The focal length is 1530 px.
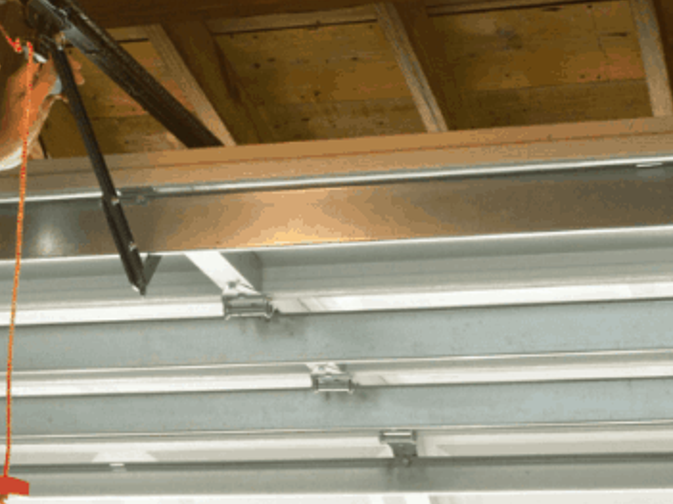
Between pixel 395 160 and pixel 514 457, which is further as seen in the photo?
pixel 514 457

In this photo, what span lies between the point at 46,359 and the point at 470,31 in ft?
4.12

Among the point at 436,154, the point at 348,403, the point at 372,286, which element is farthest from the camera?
the point at 348,403

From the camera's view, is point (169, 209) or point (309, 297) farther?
point (309, 297)

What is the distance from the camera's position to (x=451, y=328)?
10.6 feet

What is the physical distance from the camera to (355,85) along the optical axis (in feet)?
12.8

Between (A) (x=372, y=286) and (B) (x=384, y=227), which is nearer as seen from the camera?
(B) (x=384, y=227)

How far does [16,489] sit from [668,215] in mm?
1162

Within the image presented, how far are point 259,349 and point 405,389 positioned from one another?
1.59 feet

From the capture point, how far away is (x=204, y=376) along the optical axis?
340cm

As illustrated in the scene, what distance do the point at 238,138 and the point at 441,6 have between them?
630 mm

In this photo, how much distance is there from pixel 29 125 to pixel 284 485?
2.02 m

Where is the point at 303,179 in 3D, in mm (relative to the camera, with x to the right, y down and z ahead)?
(-55, -120, 2536)

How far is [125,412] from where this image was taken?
3.68 meters

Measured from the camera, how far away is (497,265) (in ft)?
9.56

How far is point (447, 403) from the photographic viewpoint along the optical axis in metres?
3.56

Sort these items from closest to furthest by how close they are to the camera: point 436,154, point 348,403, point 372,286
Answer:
point 436,154 < point 372,286 < point 348,403

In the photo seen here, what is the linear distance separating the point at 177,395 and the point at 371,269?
2.84ft

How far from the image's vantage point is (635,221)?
98.5 inches

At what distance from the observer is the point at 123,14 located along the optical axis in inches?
111

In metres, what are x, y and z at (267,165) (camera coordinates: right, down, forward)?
(-0.11, -0.14, 2.53)

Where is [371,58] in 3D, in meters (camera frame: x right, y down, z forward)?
(0.08, -0.48, 3.80)

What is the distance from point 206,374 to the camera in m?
3.36
